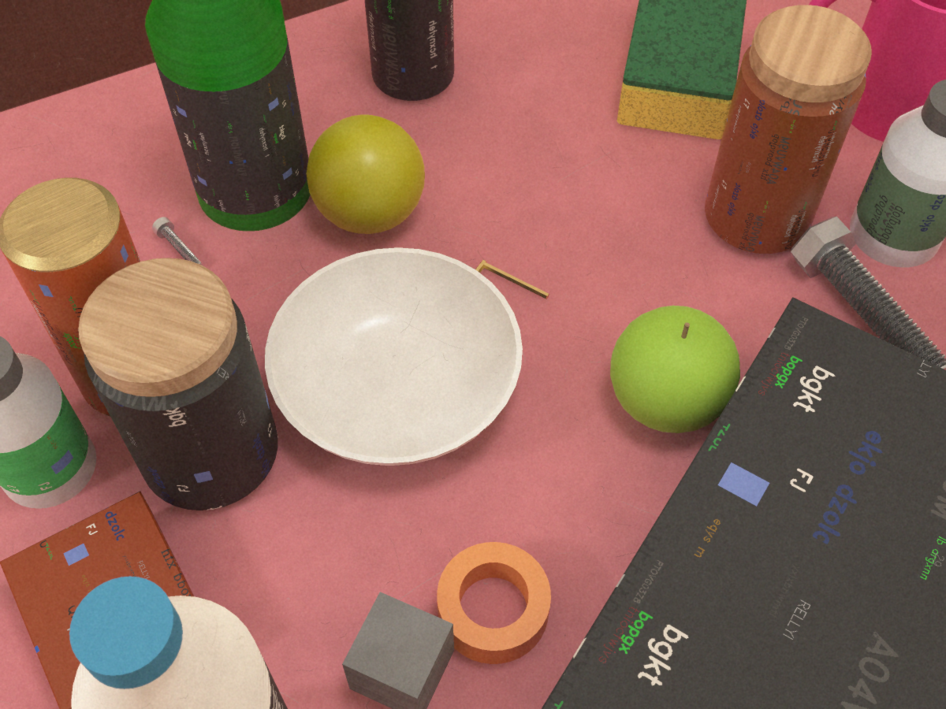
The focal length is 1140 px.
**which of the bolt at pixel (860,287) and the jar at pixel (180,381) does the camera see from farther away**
The bolt.

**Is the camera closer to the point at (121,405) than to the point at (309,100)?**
Yep.

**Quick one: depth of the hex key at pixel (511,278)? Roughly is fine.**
642 mm.

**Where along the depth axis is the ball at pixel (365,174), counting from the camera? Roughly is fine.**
611 mm.

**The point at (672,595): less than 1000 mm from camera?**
Yep.

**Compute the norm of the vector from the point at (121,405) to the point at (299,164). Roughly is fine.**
218 mm.

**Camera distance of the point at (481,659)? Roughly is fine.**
521 mm.

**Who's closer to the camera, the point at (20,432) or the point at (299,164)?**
The point at (20,432).

